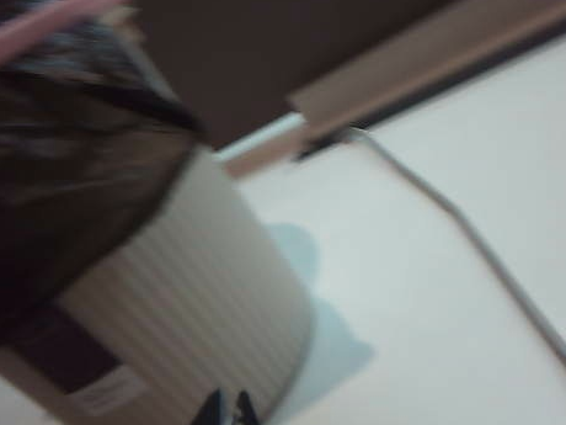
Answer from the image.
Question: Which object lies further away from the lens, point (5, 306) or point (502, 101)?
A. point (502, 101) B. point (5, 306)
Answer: A

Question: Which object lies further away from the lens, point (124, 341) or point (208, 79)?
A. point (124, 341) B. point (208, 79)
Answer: B

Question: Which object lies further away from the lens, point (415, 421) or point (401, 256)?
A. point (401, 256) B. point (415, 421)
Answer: A

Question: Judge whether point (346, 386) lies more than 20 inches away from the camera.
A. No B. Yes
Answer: A

